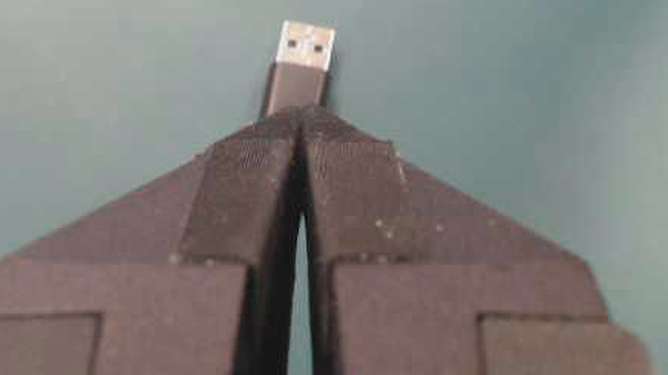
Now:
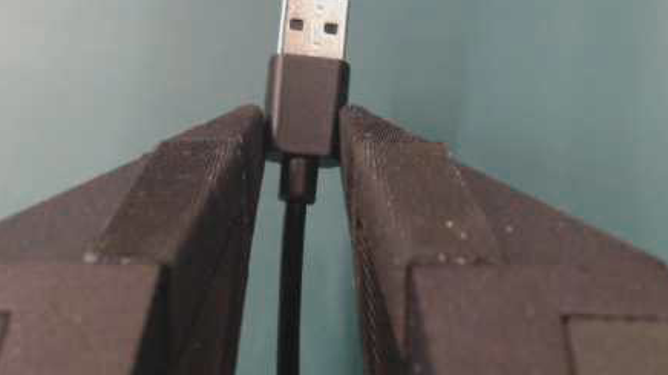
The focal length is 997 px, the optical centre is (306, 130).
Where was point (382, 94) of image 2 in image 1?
[563, 127]
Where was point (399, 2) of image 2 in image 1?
[594, 60]
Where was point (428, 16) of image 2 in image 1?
[617, 79]
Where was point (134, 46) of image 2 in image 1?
[357, 19]
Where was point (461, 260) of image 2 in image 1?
on the gripper
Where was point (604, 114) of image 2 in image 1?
out of view
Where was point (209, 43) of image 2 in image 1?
[423, 38]
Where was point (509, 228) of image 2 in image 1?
on the gripper
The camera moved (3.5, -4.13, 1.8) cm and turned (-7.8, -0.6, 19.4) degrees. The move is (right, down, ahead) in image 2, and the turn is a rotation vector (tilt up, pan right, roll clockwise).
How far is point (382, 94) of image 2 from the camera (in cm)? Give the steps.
Match in image 1: (563, 127)
Lens distortion: small
Corrected for the turn = (563, 127) rotated by (7.8, 0.6, -19.4) degrees = (539, -96)
Parallax in y = -96 − 94 = -190 px
Pixels from centre = -96 − 130 = -226 px
Depth = (focal length × move down − pixels from centre × move ahead) ÷ parallax = (997 × (-4.13) − (-226) × 1.8) ÷ (-190) = (-4117.61 − (-406.8)) ÷ (-190) = -3710.81 ÷ (-190) = 19.5 cm
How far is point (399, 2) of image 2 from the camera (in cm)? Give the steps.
Match in image 1: (594, 60)
Lens distortion: small
Corrected for the turn = (594, 60) rotated by (7.8, 0.6, -19.4) degrees = (549, -174)
Parallax in y = -174 − 2 = -176 px
Pixels from centre = -174 − 130 = -304 px
Depth = (focal length × move down − pixels from centre × move ahead) ÷ parallax = (997 × (-4.13) − (-304) × 1.8) ÷ (-176) = (-4117.61 − (-547.2)) ÷ (-176) = -3570.41 ÷ (-176) = 20.3 cm
